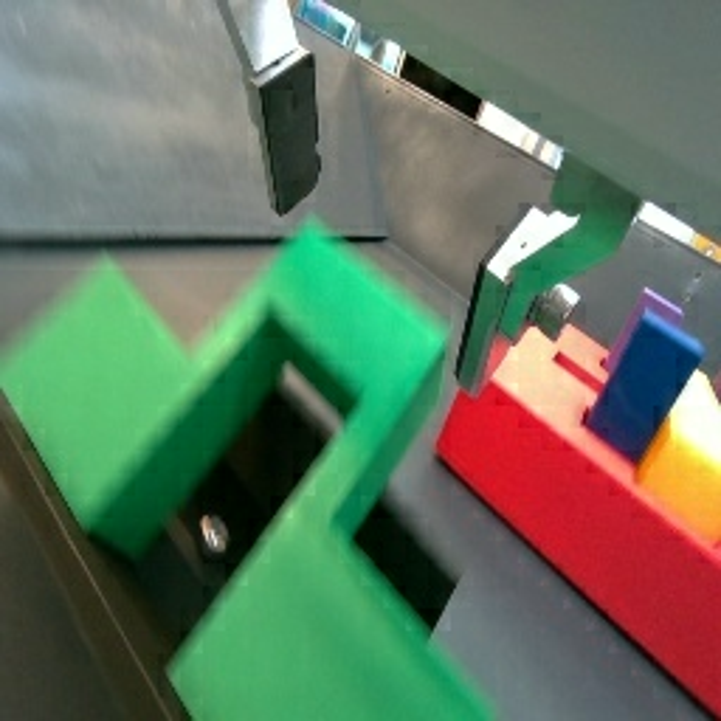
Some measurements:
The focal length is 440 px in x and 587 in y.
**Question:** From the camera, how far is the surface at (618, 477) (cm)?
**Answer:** 22.0 centimeters

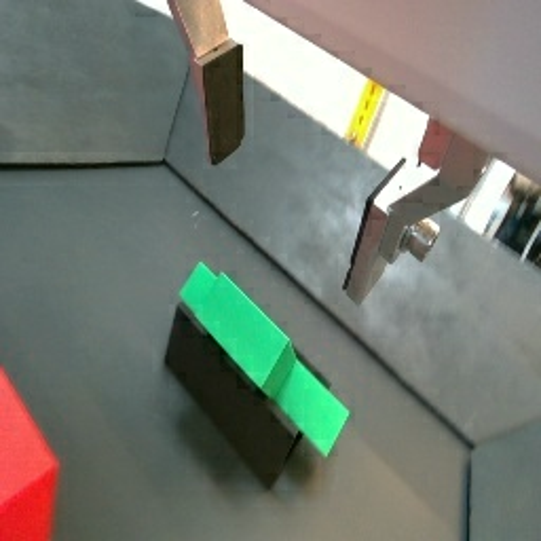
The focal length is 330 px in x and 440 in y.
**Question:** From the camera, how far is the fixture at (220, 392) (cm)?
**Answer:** 25.5 centimeters

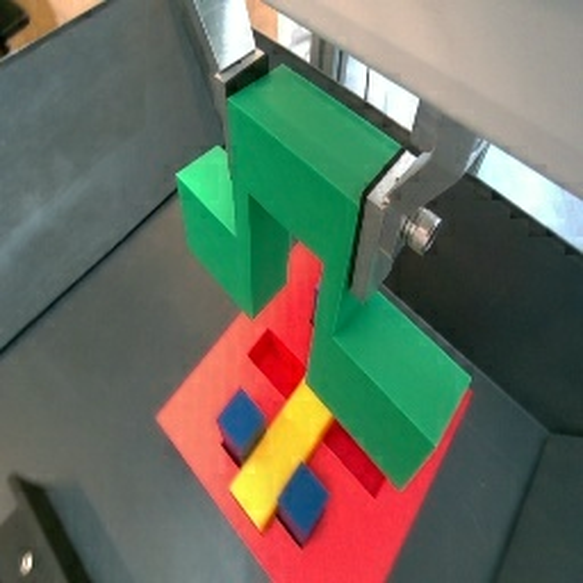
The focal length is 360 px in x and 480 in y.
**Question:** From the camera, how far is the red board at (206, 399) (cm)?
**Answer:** 36.1 centimeters

